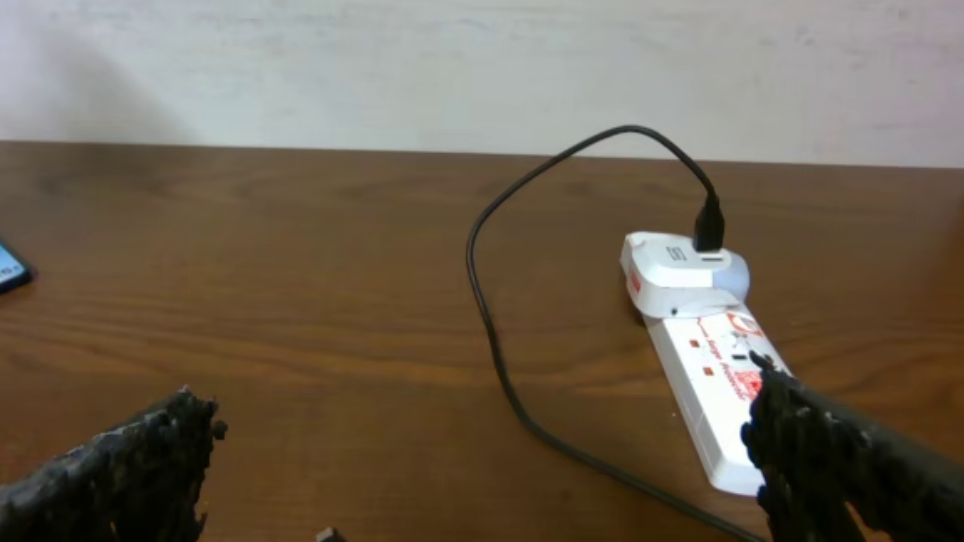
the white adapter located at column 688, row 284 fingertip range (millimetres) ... 272
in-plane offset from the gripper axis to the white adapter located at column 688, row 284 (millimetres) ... right 135 and down 92
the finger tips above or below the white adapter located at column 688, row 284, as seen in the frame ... below
